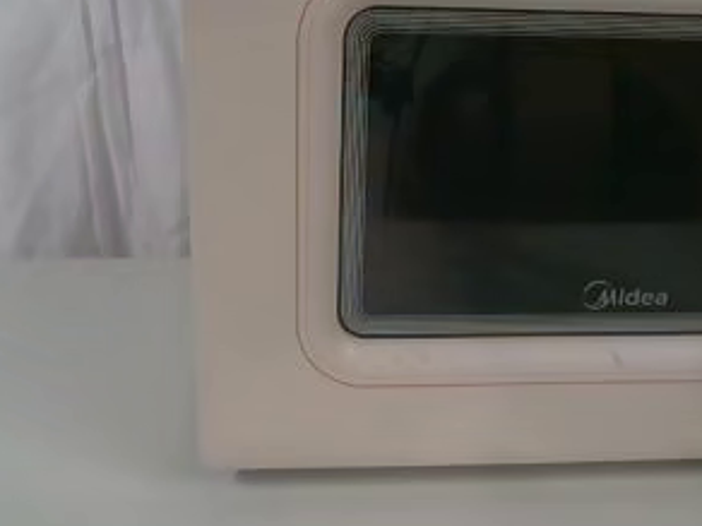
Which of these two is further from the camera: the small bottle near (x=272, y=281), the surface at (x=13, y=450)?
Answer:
No small bottle visible
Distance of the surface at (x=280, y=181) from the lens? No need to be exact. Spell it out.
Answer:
Thirteen inches
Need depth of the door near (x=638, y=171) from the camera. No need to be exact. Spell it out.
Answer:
Fourteen inches
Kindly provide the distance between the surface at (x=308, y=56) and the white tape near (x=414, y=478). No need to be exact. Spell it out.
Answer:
Not in this picture
